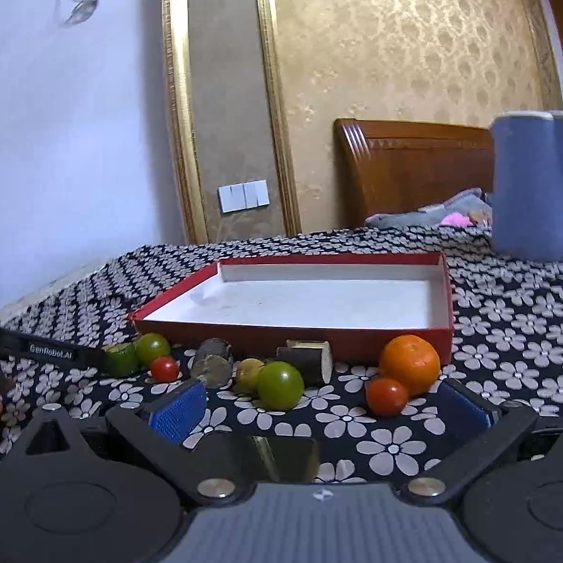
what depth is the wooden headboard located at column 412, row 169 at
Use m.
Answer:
It's roughly 1.433 m from the lens.
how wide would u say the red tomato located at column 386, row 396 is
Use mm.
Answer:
It's about 28 mm across.
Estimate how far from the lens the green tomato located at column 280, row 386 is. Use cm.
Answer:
About 23.2 cm from the camera.
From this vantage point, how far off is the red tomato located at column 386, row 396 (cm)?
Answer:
The red tomato located at column 386, row 396 sits about 21.3 cm away.
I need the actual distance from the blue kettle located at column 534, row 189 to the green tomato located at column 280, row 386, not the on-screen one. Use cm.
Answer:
Just about 45.9 cm.
